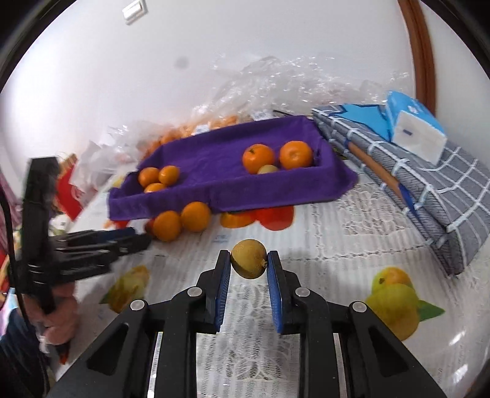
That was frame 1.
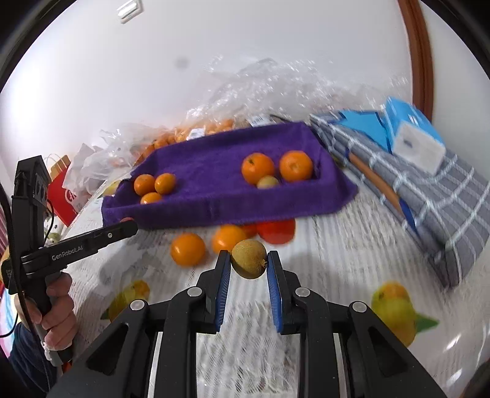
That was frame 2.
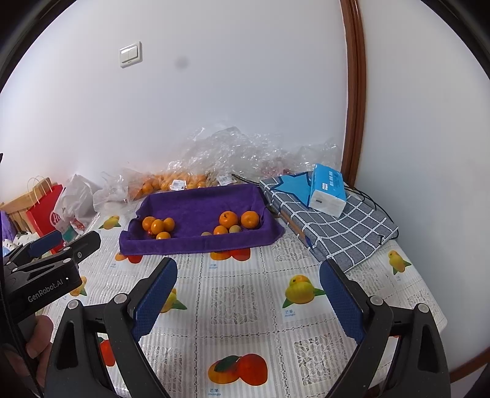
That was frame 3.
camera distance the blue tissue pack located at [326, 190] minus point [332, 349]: 218 mm
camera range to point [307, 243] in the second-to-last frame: 174 mm
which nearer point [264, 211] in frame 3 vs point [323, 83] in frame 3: Point [264, 211] in frame 3
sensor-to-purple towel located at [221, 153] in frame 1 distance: 341 mm
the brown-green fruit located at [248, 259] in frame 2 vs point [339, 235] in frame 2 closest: The brown-green fruit located at [248, 259] in frame 2
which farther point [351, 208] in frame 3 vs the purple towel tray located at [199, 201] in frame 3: The purple towel tray located at [199, 201] in frame 3
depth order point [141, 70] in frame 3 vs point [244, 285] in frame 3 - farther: Point [141, 70] in frame 3
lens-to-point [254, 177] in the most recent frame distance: 583 mm
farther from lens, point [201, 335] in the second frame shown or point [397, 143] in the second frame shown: Point [397, 143] in the second frame shown
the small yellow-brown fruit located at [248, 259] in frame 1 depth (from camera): 112 mm
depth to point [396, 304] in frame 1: 94 mm
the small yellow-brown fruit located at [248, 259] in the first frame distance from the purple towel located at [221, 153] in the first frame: 271 mm
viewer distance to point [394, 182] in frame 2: 152 mm
